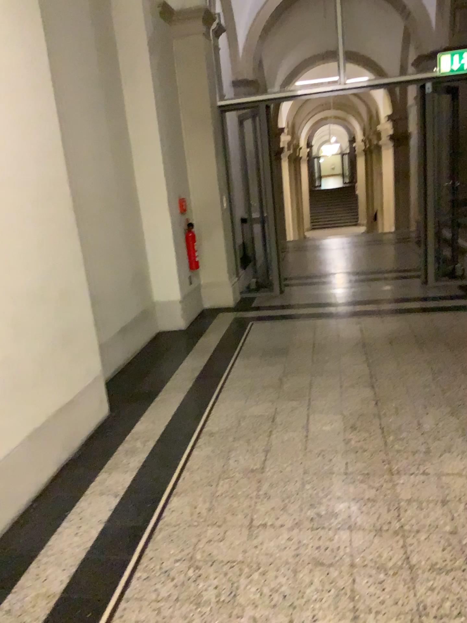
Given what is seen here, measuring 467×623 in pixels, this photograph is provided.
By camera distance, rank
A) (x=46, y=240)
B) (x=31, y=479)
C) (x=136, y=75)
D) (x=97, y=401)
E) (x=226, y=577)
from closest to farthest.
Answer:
1. (x=226, y=577)
2. (x=31, y=479)
3. (x=46, y=240)
4. (x=97, y=401)
5. (x=136, y=75)

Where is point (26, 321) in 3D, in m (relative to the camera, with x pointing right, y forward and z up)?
(-1.01, 2.55, -0.08)

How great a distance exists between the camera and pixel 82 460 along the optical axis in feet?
9.18

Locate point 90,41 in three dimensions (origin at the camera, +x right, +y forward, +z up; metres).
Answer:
(-1.10, 4.01, 2.04)

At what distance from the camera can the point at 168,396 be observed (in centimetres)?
353

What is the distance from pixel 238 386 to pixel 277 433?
0.75 meters

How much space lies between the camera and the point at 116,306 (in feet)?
14.3

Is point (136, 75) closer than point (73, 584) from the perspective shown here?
No

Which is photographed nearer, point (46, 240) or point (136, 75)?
point (46, 240)

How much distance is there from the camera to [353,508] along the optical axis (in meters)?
2.19

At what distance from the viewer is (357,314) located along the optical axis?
195 inches

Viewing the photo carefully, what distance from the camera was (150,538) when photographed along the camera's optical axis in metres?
2.12

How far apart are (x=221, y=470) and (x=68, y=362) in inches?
41.9

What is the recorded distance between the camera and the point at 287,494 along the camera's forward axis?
234 cm

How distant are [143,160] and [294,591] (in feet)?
12.9

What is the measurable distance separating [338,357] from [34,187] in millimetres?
2462

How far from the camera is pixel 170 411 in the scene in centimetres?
330

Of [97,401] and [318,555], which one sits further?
[97,401]

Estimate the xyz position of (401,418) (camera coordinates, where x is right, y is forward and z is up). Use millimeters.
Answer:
(958, 2934, -646)

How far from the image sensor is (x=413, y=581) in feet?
5.88

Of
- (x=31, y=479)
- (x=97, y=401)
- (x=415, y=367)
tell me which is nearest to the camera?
(x=31, y=479)

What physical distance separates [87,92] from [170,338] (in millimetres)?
2244

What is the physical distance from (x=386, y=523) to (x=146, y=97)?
161 inches
